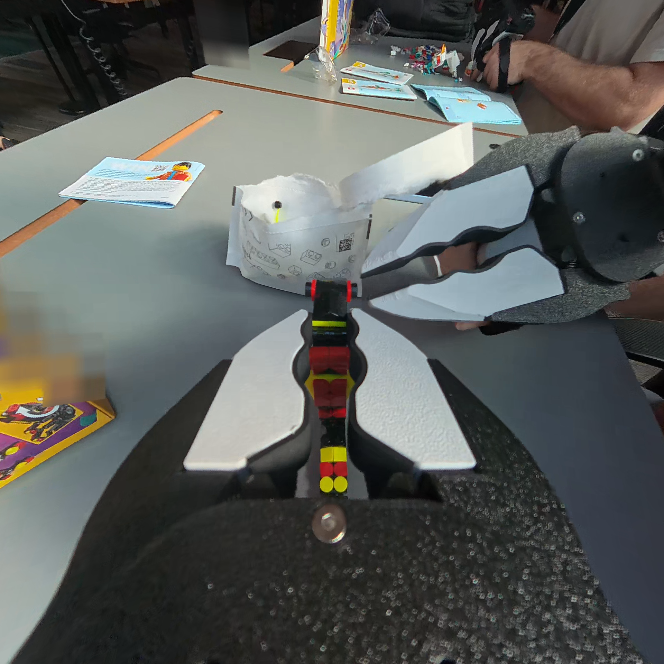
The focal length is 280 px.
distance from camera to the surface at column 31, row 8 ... 120.8 centimeters.
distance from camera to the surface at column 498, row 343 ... 25.0 centimeters.
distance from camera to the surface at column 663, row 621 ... 14.7 centimeters.
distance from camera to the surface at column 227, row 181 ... 37.3 centimeters.
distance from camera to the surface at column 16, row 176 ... 33.9 centimeters.
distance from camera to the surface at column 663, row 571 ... 16.0 centimeters.
